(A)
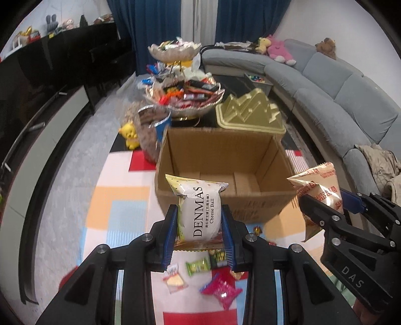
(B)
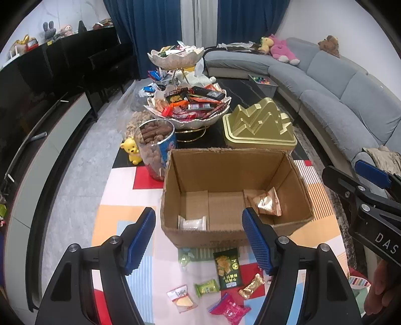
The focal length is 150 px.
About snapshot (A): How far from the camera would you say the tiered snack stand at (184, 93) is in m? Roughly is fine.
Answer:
Close to 0.45 metres.
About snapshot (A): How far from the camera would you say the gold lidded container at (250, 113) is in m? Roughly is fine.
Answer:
Approximately 0.37 metres.
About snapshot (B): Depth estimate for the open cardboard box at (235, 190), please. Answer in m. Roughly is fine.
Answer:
It's roughly 0.37 metres from the lens.
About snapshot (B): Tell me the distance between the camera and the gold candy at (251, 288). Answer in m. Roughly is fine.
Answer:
The camera is 0.24 metres from the gold candy at (251, 288).
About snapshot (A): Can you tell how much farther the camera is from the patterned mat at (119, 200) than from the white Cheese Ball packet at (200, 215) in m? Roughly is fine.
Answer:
The patterned mat at (119, 200) is farther by 0.26 metres.
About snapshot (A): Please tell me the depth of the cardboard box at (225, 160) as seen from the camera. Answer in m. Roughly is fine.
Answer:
Maybe 0.36 metres.
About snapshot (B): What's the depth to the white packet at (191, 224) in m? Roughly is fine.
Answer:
It's about 0.30 metres away.
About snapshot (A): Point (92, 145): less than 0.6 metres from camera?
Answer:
no
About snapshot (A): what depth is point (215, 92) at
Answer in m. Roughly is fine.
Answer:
About 0.48 metres from the camera.
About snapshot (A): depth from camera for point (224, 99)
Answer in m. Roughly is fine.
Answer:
It's about 0.68 metres away.
